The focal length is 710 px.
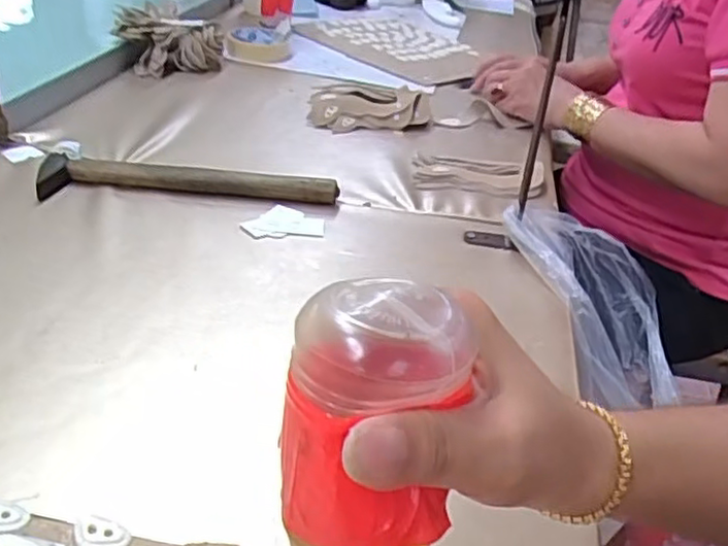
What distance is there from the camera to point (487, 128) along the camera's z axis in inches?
32.77

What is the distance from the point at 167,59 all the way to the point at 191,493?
26.17 inches

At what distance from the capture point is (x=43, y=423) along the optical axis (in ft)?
1.237

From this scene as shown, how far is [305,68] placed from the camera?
95.5 centimetres

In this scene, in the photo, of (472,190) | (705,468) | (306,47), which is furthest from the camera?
(306,47)

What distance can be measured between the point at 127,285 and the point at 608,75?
2.354 feet

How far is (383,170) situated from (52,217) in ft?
0.994

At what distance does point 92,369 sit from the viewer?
0.418 metres

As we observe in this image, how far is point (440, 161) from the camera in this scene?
2.305ft

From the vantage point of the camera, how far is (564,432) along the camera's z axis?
237 mm

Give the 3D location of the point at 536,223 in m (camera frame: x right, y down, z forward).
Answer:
(0.144, -0.042, 0.591)

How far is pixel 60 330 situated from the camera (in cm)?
44.2

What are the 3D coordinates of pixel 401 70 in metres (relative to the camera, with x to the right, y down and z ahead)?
(0.053, -0.285, 0.995)

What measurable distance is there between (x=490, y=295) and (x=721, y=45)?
0.349 meters

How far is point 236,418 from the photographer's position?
394 mm

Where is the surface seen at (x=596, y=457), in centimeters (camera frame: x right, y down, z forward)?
(8.3, 6.6, 25.1)

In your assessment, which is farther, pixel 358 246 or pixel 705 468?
pixel 358 246

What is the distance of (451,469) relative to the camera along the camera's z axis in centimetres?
19.6

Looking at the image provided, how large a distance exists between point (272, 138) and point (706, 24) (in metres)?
0.442

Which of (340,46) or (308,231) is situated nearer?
(308,231)

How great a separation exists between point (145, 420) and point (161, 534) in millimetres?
81

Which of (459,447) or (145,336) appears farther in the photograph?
(145,336)

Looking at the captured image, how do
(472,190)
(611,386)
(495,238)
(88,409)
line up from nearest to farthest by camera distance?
(88,409) < (611,386) < (495,238) < (472,190)
